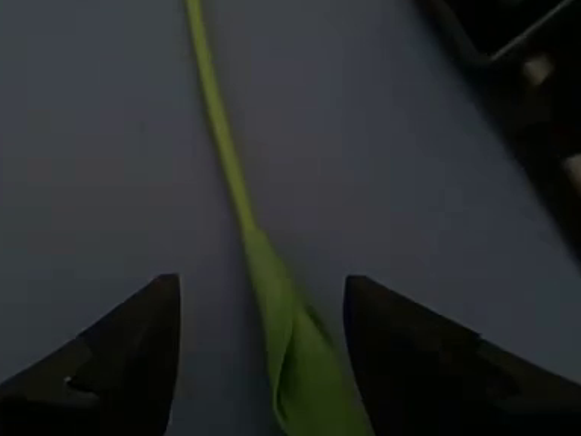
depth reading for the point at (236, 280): 133 millimetres
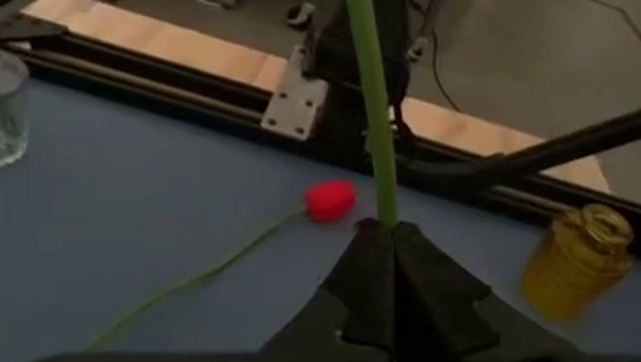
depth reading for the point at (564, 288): 443 millimetres
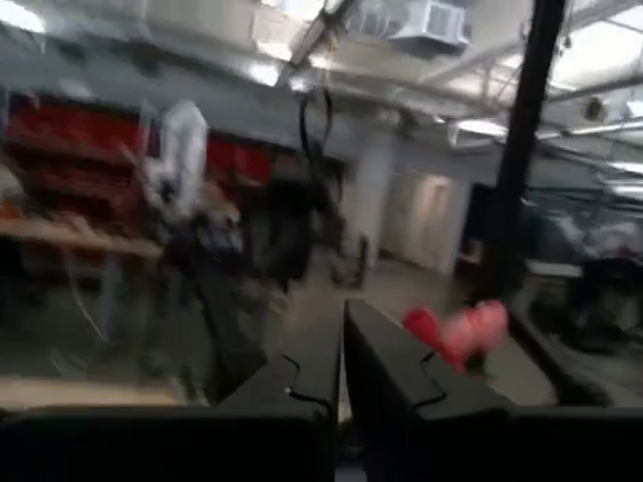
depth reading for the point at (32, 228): 2388 millimetres
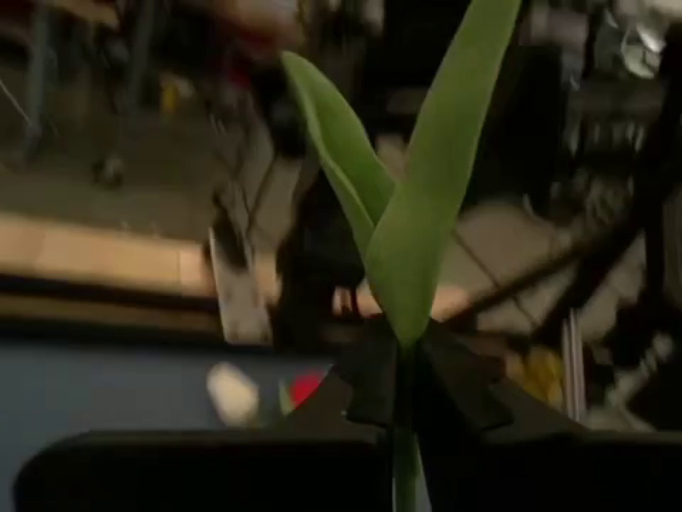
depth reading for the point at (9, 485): 296 millimetres
